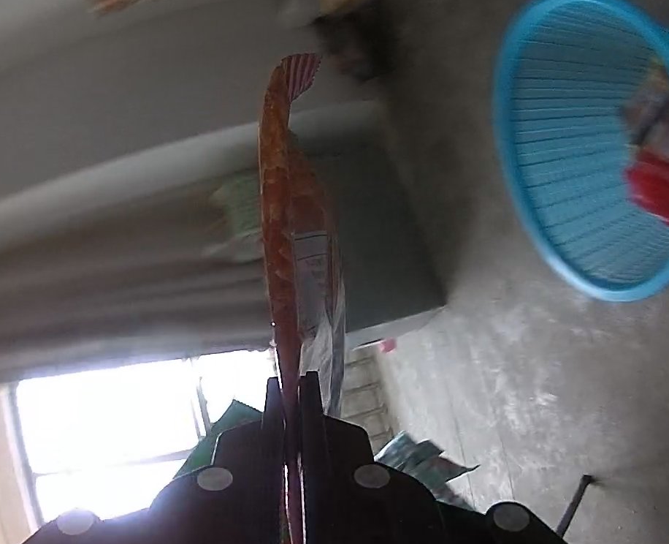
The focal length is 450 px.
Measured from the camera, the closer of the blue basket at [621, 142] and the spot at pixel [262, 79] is the blue basket at [621, 142].
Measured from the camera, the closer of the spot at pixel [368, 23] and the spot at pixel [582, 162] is the spot at pixel [582, 162].
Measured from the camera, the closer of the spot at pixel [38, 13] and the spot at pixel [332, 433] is the spot at pixel [332, 433].
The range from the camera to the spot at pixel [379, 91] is 134cm.
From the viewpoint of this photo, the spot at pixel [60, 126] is 129cm away.
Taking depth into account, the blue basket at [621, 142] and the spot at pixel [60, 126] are 158cm apart.
